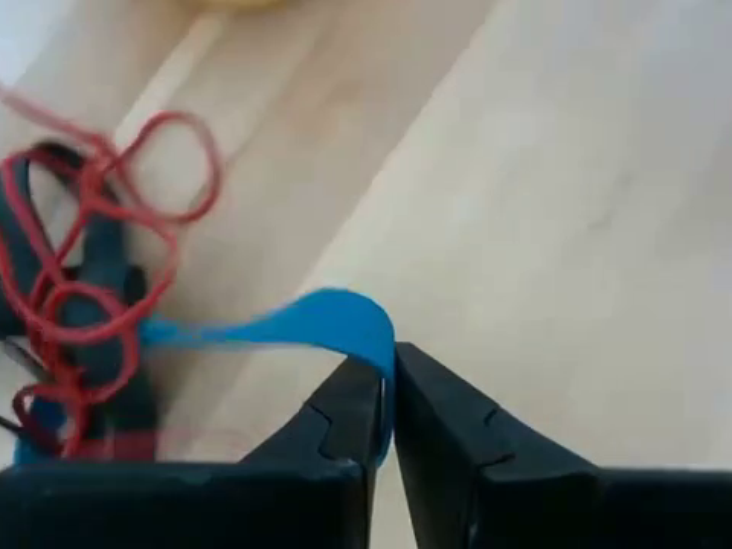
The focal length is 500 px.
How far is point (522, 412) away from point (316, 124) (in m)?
0.12

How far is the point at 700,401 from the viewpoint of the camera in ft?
0.56

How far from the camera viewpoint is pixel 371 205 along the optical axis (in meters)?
0.18

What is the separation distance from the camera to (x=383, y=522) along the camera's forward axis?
0.16m

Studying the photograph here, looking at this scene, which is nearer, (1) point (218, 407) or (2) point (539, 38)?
(1) point (218, 407)

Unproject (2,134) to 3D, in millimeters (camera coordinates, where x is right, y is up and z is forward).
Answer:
(-139, 53, 177)

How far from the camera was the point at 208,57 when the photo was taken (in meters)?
0.18

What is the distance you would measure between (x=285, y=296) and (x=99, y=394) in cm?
6.7

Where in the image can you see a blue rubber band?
(295,324)

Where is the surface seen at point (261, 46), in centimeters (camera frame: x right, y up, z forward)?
(-4.0, 8.6, 18.5)

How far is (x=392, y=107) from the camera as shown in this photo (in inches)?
7.19

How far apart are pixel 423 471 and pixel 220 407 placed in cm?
11.2

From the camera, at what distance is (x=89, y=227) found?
16.1cm

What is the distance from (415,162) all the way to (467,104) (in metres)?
0.03

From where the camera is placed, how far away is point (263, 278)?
6.81 inches

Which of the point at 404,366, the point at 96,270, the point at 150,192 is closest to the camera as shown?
the point at 404,366

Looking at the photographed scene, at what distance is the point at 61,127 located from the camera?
178 mm
